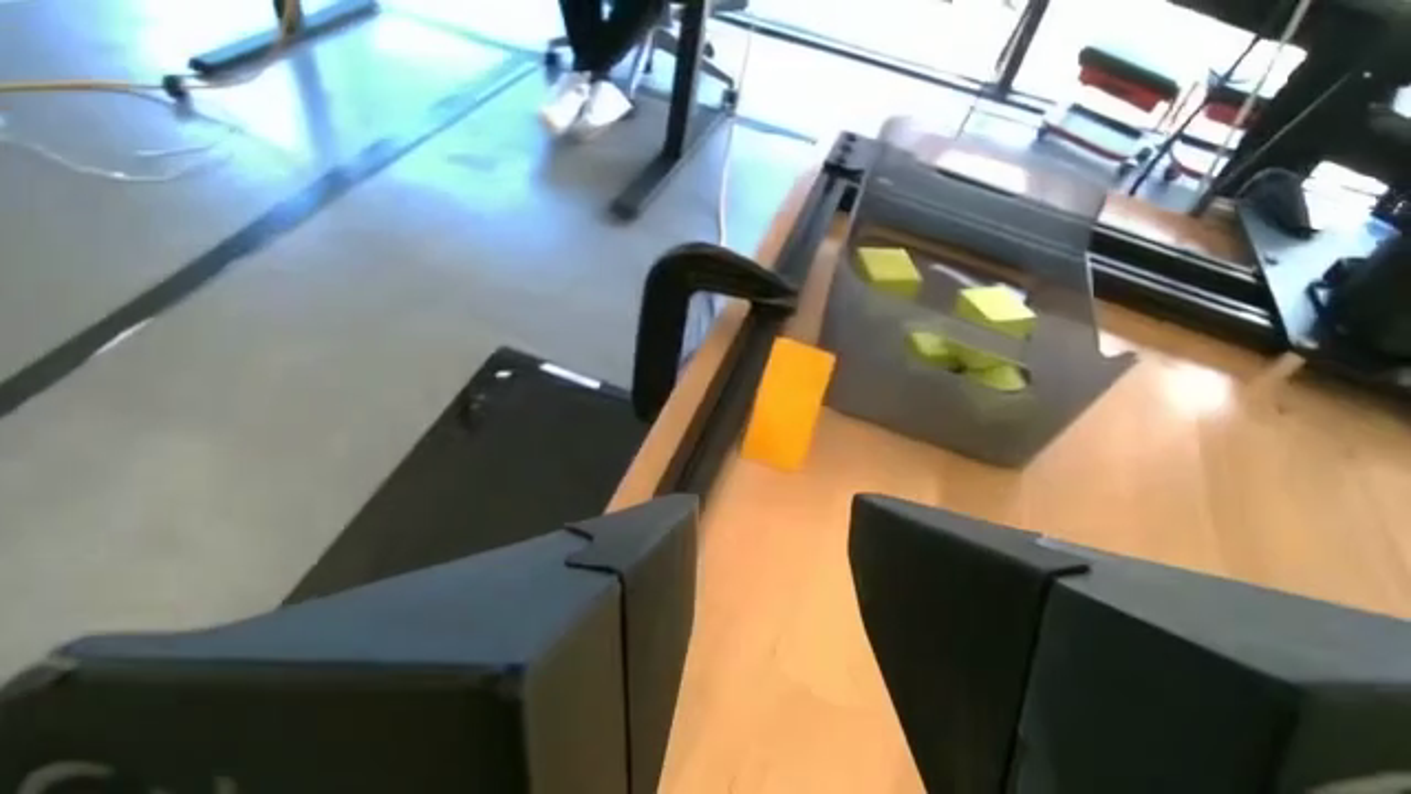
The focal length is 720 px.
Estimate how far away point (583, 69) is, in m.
2.248
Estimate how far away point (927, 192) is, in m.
0.478
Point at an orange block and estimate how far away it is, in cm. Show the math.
Location: (801, 365)
Edges: (769, 464), (806, 344)
Size in the image = sqrt((806 - 769)^2 + (464 - 344)^2) = 126 px
Real size ≈ 6.0 cm
Distance = focal length * real size / size in the image = 720 * 6.0 / 126 = 34.3 cm
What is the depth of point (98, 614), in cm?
100.8
